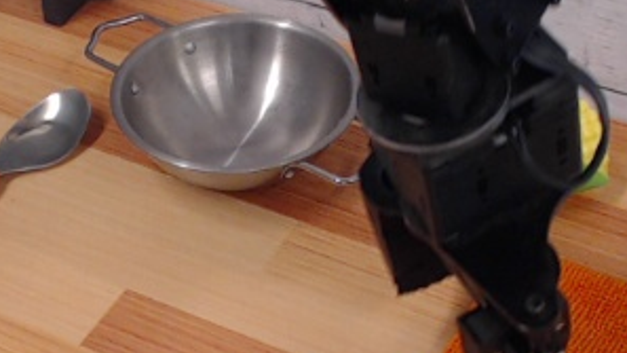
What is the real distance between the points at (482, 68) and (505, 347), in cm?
8.1
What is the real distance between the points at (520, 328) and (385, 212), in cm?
6.6
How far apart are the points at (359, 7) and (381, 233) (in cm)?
11.9
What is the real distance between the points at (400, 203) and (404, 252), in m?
0.023
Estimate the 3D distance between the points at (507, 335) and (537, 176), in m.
0.044
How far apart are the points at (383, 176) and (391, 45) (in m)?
0.092
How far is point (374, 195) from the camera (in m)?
0.398
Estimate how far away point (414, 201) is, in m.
0.360
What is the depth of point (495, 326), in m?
0.354
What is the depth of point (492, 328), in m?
0.354
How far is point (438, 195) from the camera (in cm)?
34.0
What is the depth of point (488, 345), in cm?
35.2
